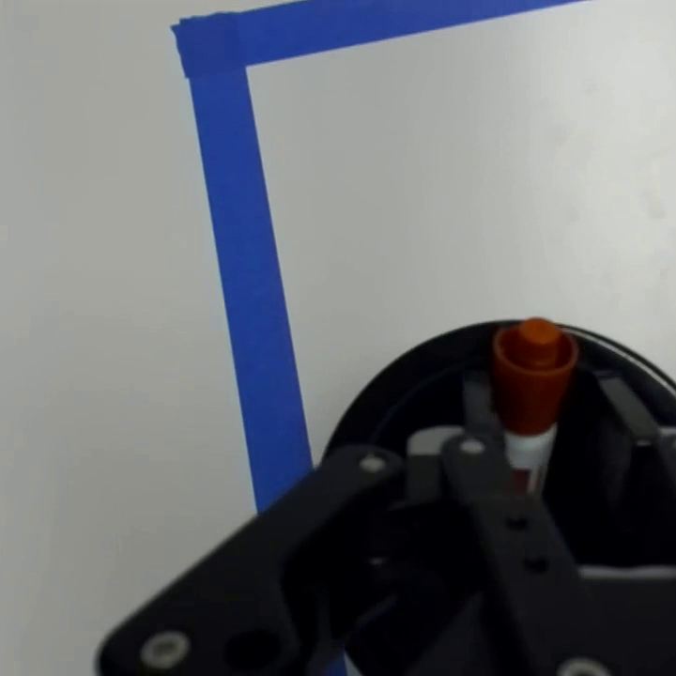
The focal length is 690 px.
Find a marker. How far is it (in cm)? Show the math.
Pixel: (536, 350)
Edge pixels: (493, 393), (559, 412)
Span in pixels = √((559 - 493)² + (412 - 393)²) = 69 px
Physical span ≈ 1.6 cm
Distance = focal length · physical span / span in pixels = 690 · 1.6 / 69 = 16.0 cm
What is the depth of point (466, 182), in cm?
27.3
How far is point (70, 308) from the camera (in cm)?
27.7
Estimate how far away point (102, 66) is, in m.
0.29
